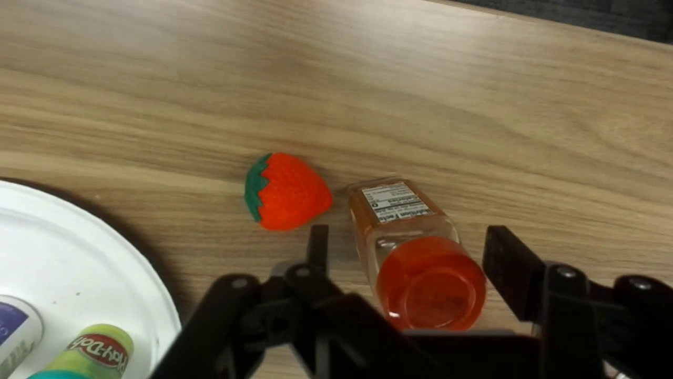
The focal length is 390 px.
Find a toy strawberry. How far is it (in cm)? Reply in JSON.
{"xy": [291, 196], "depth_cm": 20.4}
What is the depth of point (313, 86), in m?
0.229
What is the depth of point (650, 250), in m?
0.294
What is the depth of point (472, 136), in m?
0.250
